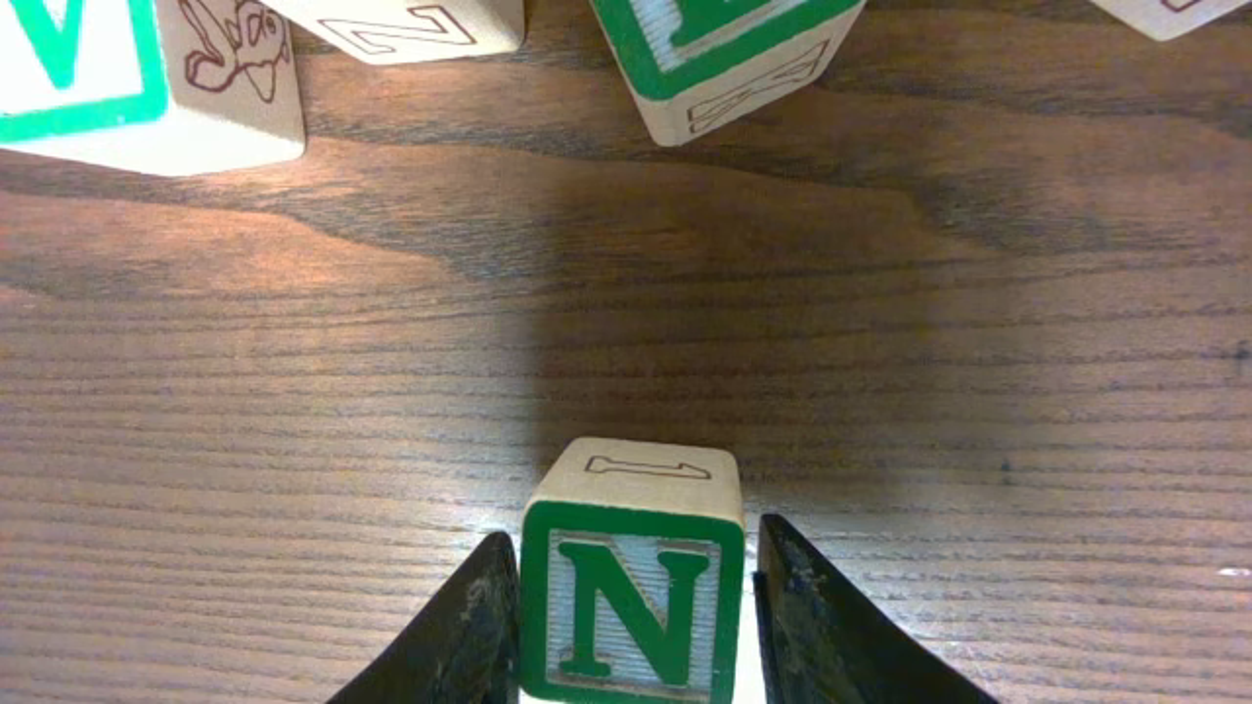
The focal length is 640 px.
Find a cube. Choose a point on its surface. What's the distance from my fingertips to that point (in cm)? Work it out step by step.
Where the fingertips would meet: pixel (618, 582), depth ≈ 9.5 cm
Cube: pixel (632, 525), depth ≈ 8.3 cm
Ahead = object depth − fingertip depth = 8.3 − 9.5 = -1.2 cm
Right of the fingertips ≈ 0.2 cm
Down from the fingertips ≈ -1.2 cm
Straight-line distance = √(ahead² + right² + down²) = √((-1.2)² + 0.2² + (-1.2)²) = 1.7 cm
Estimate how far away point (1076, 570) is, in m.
0.105
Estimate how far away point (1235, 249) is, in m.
0.097
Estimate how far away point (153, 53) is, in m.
0.083
